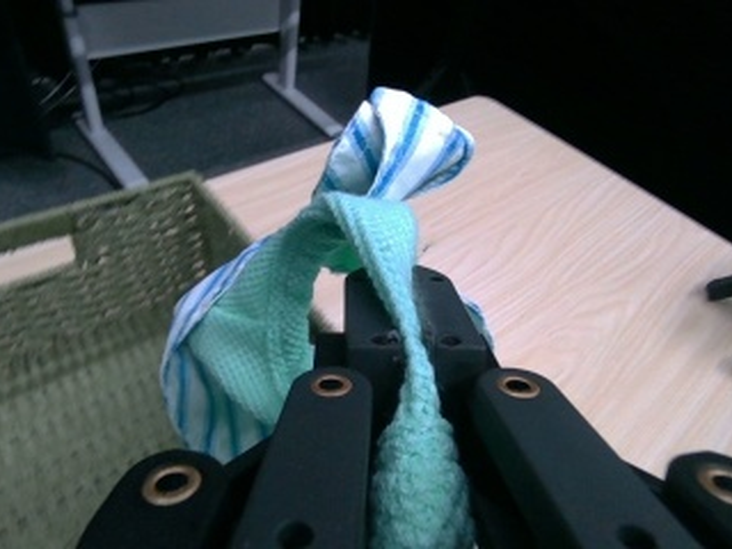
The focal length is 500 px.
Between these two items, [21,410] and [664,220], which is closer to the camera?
[21,410]

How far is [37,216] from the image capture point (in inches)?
11.42

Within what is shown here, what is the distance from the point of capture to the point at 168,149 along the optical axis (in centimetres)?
164.3

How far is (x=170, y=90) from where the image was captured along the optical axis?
1894mm

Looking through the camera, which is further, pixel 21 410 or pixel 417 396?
pixel 21 410

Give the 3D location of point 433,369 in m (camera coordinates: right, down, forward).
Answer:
(0.011, 0.015, 0.081)

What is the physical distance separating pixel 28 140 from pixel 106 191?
0.241 metres

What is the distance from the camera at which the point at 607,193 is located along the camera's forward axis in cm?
63.7

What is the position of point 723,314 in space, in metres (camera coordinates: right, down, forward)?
(0.367, 0.041, 0.517)

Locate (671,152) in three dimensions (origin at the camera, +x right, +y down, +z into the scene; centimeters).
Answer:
(76.7, -30.8, 126.6)

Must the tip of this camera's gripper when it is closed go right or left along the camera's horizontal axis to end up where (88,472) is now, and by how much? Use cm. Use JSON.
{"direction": "left", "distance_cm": 17.9}

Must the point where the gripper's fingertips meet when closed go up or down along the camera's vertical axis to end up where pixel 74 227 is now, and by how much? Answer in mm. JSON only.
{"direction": "up", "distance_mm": 37}

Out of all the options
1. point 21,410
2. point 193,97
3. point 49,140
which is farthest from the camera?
point 193,97

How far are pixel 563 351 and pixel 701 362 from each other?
0.446 ft

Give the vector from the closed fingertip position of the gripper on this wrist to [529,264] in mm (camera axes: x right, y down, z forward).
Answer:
(162, -18, 403)

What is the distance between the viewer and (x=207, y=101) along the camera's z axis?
1.880m

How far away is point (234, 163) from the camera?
65.04 inches

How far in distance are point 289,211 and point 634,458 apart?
372 mm

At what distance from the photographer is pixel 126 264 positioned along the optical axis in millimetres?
352

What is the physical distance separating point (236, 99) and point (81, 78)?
594 millimetres

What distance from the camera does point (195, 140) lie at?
5.579 ft

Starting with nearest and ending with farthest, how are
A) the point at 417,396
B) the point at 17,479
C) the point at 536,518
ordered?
the point at 536,518, the point at 417,396, the point at 17,479

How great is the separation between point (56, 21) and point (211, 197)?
1.640 meters

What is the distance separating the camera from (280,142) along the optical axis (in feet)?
5.814

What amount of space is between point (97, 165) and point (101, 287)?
1.394 metres

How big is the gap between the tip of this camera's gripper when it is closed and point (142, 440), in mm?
277
